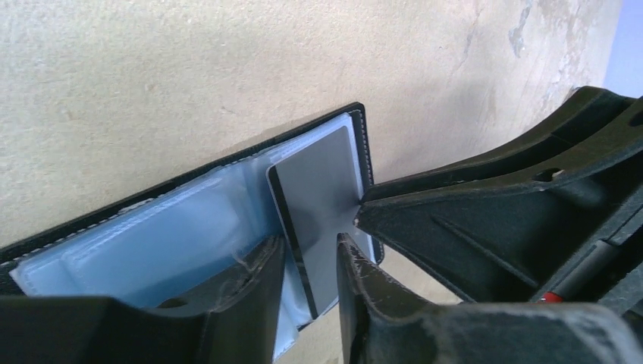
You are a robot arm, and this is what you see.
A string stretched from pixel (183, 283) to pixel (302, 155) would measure 7.1 cm.
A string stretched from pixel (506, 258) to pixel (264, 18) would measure 13.9 cm.
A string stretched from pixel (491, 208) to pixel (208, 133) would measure 11.7 cm.
